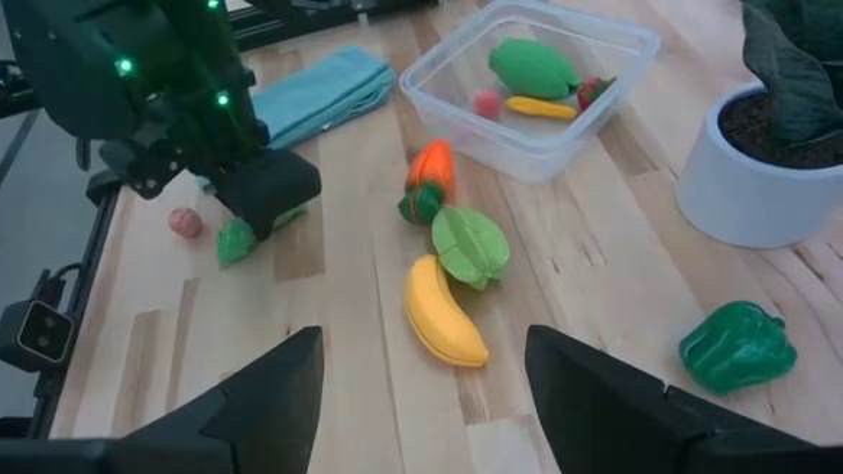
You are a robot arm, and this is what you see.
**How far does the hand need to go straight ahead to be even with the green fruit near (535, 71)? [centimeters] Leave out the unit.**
37.7

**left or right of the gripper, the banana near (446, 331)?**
right

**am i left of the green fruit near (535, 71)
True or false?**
True.

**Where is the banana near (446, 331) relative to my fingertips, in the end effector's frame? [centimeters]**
right 3.1, down 9.9, forward 18.5

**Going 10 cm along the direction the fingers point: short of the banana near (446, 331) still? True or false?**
True.

